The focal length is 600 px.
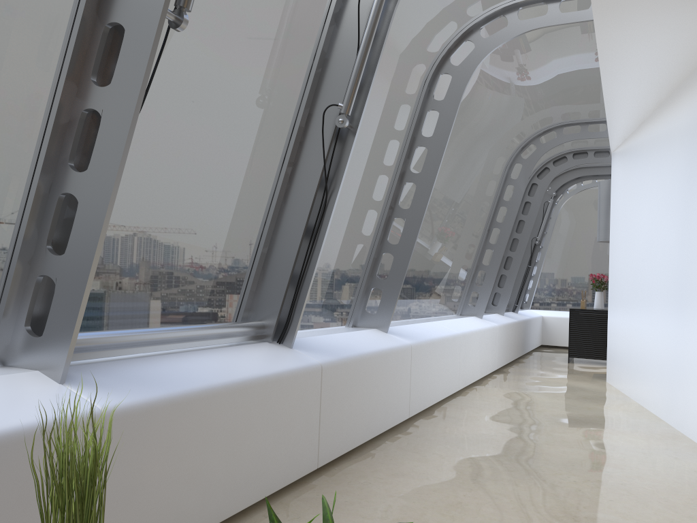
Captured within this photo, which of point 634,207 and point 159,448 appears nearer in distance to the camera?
point 159,448

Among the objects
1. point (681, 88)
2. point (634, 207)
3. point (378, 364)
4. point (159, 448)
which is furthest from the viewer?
point (634, 207)

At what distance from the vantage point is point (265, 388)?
2830 mm

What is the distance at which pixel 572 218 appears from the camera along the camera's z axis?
11.9 metres

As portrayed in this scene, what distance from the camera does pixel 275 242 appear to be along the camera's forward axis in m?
3.41

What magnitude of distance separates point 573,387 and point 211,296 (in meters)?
5.26

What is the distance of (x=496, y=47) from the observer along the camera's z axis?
180 inches

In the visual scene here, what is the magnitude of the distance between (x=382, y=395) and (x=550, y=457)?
117cm

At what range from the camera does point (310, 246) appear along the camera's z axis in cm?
341

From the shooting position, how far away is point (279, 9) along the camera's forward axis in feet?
9.63

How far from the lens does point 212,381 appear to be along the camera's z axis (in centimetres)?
253

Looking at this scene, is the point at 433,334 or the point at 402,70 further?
the point at 433,334

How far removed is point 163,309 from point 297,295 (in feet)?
2.68

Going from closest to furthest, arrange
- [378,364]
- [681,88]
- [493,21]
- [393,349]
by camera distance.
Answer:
[378,364]
[393,349]
[493,21]
[681,88]

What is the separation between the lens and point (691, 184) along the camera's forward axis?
482 centimetres

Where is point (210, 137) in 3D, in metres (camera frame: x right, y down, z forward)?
(-0.64, -0.57, 2.79)

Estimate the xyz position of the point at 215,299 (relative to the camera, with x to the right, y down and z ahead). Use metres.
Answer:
(-0.71, 0.20, 3.21)

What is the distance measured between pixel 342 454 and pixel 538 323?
8.67 metres

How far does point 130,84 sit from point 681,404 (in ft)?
15.8

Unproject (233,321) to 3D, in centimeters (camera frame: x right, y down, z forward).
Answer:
(-65, 34, 342)

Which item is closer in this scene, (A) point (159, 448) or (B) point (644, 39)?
(A) point (159, 448)

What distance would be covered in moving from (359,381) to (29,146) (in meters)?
2.42

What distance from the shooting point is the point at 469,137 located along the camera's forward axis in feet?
20.2
